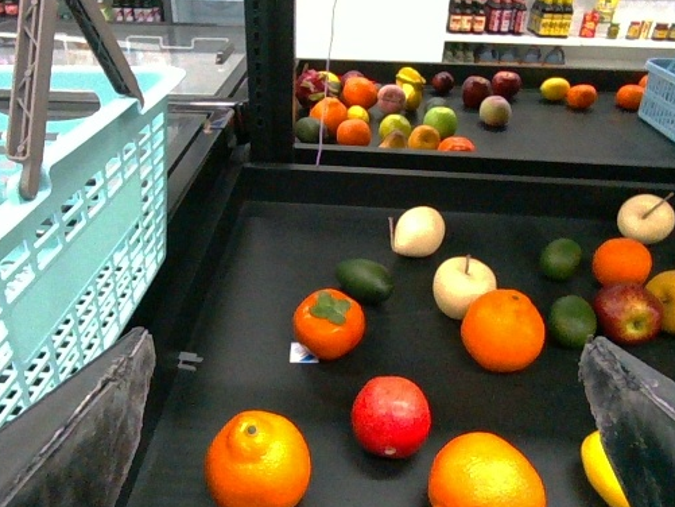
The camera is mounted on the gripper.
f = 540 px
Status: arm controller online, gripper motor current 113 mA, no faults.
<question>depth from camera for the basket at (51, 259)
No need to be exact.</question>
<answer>Approximately 33 cm.</answer>
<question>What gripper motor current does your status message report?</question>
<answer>The reported gripper motor current is 113 mA.</answer>
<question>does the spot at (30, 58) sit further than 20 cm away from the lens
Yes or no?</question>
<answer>Yes.</answer>
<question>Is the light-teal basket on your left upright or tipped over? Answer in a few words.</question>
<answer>It is upright.</answer>
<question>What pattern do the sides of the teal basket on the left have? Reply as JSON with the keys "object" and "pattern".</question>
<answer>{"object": "teal basket", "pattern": "grid of cut-out holes"}</answer>
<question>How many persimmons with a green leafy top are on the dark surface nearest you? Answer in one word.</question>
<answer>One</answer>
